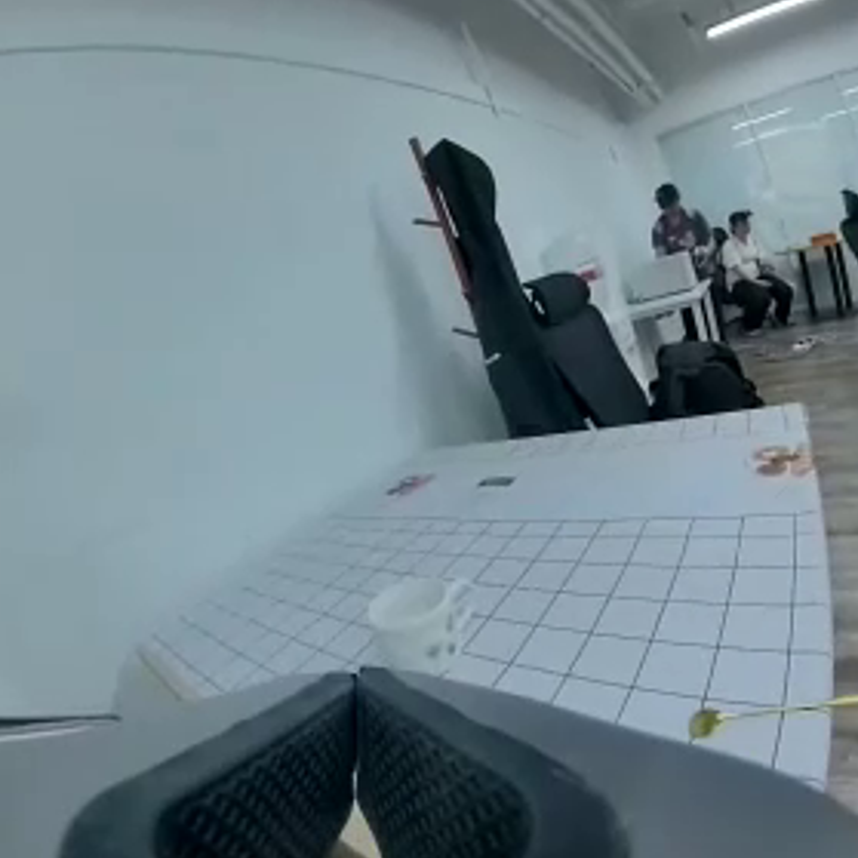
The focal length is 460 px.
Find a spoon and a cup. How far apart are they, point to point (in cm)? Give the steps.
Spoon: pixel (708, 724), depth ≈ 29.8 cm
Cup: pixel (416, 625), depth ≈ 47.5 cm
Difference in the image plane ≈ 23.4 cm
Depth difference = 47.5 - 29.8 = 17.7 cm
Straight-line distance = sqrt(difference in the image plane^2 + depth difference^2) = sqrt(23.4^2 + 17.7^2) = 29.3 cm
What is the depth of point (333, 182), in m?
1.391
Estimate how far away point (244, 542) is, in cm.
106.3
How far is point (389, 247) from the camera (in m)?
1.518
